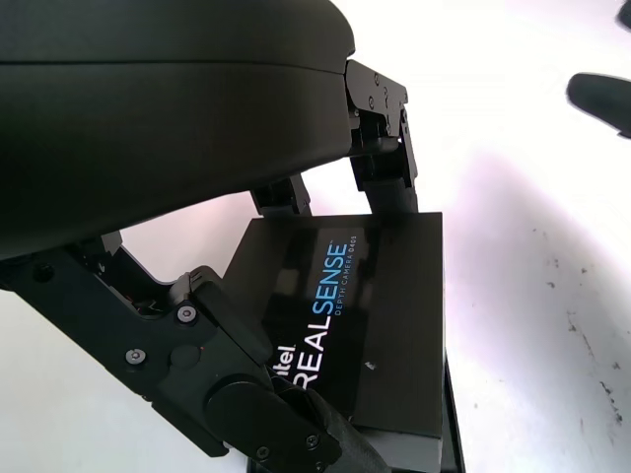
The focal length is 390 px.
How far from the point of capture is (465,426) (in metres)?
0.205

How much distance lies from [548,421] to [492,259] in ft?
0.335

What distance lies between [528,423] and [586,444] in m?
0.030

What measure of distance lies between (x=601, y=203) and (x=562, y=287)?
0.316ft

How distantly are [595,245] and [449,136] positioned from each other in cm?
13.9

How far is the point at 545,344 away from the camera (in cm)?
23.6

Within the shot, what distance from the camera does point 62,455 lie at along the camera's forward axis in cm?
18.0

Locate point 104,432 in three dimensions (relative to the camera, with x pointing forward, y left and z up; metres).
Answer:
(0.187, 0.103, -0.097)

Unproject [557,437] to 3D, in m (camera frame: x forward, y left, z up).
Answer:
(0.206, -0.131, -0.110)

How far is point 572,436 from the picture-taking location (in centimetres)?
20.7

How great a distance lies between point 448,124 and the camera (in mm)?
339

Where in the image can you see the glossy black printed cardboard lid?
(355,315)

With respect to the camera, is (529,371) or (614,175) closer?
(529,371)

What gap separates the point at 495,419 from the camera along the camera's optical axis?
0.208 meters

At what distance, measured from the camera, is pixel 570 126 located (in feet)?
1.152

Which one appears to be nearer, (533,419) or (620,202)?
(533,419)

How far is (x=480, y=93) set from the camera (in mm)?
369

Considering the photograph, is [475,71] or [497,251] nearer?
[497,251]
